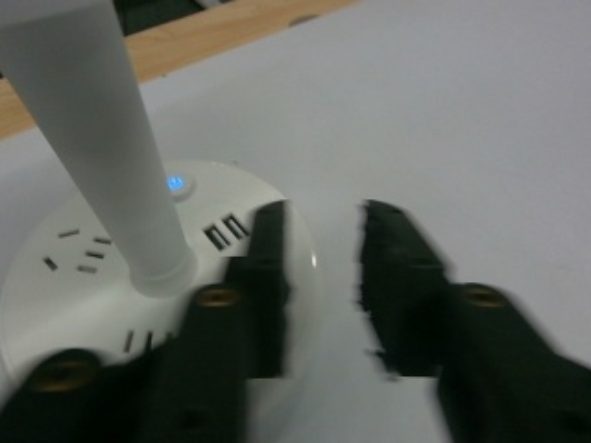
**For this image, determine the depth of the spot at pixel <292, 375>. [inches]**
I'd estimate 6.1 inches.

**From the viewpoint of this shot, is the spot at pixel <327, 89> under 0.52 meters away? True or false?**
true

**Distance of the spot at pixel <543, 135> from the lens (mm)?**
It's 246 millimeters away.

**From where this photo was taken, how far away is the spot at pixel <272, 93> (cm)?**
The depth is 25.9 centimeters.

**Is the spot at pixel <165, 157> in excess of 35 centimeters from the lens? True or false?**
false

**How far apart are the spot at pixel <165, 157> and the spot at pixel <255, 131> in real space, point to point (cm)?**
My estimate is 5.4 centimeters.

